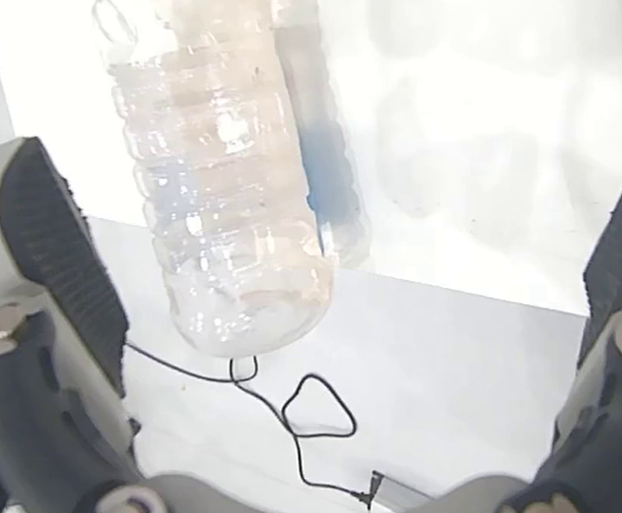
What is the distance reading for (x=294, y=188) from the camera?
217 millimetres

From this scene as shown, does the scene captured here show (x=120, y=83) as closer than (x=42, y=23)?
Yes

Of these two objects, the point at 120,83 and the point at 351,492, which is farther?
the point at 351,492

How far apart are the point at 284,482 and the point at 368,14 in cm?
140.6

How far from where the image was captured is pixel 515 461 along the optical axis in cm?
108.8

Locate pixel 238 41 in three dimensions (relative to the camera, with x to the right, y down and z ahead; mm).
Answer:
(-26, -74, 187)

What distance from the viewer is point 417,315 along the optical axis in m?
1.038

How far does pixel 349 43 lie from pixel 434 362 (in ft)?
3.066

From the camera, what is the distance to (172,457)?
5.397 ft

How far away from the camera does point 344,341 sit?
115.7 centimetres

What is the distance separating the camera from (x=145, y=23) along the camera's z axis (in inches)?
7.11

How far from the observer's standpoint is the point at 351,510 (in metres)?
1.373

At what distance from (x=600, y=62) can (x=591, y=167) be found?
0.036 meters

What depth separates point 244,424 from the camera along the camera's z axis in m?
1.425

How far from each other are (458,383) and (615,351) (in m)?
1.032

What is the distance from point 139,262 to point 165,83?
3.945ft

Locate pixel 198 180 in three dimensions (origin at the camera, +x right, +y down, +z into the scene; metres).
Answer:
(-0.040, -0.027, 0.199)

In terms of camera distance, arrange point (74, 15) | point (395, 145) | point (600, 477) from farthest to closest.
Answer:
point (74, 15) → point (395, 145) → point (600, 477)

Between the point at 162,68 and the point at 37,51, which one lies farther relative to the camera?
the point at 37,51

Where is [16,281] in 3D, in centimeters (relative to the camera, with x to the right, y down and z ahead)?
(-4.7, 0.4, 9.2)

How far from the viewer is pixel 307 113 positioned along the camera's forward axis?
0.741ft

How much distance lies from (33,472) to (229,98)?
14.4 centimetres

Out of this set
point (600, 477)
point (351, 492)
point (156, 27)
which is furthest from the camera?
point (351, 492)
